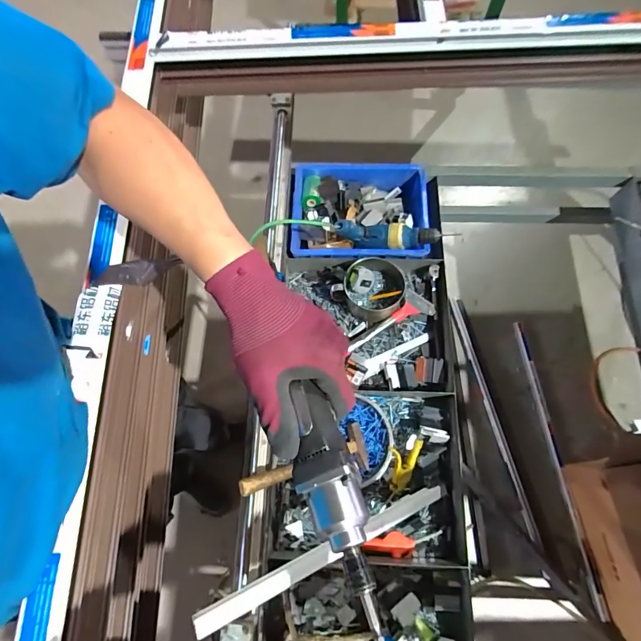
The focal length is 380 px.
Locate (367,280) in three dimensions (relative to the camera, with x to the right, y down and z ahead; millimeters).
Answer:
(117, -98, 954)

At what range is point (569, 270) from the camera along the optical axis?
4.997ft

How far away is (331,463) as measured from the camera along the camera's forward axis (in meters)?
0.286

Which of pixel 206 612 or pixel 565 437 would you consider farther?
pixel 565 437

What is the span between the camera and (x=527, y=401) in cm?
145.0

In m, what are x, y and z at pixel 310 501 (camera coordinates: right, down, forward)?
(-0.008, 0.138, 0.286)

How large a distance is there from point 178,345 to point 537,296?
1.478 meters

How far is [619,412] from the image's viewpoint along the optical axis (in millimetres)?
1425

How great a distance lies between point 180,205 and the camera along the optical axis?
0.328 m

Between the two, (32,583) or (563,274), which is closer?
(32,583)

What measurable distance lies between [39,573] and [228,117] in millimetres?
1642

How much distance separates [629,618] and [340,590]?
96.2cm

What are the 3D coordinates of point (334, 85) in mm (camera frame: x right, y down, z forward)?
(22, -387, 637)

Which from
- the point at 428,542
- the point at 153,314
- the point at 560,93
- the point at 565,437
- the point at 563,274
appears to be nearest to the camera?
the point at 153,314

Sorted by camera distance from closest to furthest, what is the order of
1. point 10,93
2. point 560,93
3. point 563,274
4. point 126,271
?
point 10,93 → point 126,271 → point 563,274 → point 560,93

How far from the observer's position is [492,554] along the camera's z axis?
4.076ft

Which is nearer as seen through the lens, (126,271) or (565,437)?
(126,271)

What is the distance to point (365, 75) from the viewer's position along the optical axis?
625mm

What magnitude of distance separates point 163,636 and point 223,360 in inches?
33.71

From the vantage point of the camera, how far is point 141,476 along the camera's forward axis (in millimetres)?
488

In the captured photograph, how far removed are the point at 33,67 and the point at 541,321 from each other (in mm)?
1718

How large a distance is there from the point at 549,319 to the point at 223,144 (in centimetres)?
154.2

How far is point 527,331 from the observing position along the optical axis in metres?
1.599
